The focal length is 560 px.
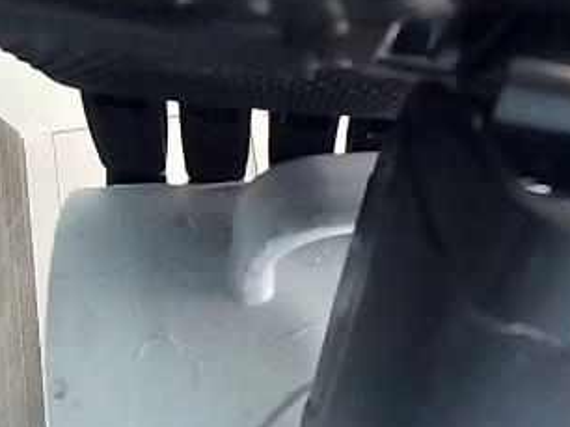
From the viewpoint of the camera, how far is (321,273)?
4.08 inches

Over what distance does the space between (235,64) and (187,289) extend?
5.4 cm

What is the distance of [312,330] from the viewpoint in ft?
0.331

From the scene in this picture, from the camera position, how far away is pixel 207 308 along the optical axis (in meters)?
0.103

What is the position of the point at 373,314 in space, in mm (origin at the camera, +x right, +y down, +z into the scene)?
(9, 11, 58)

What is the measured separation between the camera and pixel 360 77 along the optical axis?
0.217ft

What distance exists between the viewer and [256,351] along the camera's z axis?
10.1 cm

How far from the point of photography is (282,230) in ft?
0.329

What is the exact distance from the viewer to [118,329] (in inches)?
4.03

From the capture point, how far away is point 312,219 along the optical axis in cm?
10.0

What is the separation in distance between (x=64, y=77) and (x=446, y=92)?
62mm

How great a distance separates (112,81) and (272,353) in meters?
0.053

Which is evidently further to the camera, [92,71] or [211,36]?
[92,71]

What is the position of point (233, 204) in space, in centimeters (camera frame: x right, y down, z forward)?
(-1.0, -0.2, 11.0)

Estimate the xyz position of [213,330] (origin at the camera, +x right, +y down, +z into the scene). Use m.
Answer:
(-0.013, 0.021, 0.102)

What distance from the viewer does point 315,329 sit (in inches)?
3.98

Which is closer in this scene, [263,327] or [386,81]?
[386,81]

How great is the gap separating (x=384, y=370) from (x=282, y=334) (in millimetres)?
46

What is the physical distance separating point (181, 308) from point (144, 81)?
0.130 ft

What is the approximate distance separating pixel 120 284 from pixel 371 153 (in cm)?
5.3
